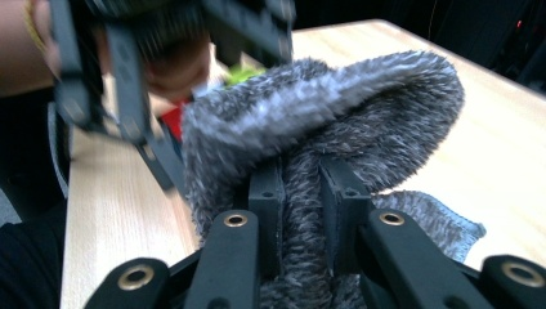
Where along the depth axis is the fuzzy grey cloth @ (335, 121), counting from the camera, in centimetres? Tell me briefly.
The fuzzy grey cloth @ (335, 121) has a depth from the camera of 9.9 cm.

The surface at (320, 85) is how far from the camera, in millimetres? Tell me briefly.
The distance between the lens and the surface at (320, 85) is 92 mm.

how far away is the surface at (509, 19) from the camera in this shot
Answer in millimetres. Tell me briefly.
Looking through the camera, the surface at (509, 19) is about 1238 mm away.

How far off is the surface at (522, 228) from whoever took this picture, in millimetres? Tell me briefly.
The camera is separated from the surface at (522, 228) by 240 mm.

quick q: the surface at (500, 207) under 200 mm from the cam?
Nope.

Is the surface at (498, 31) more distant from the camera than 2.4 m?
Nope.

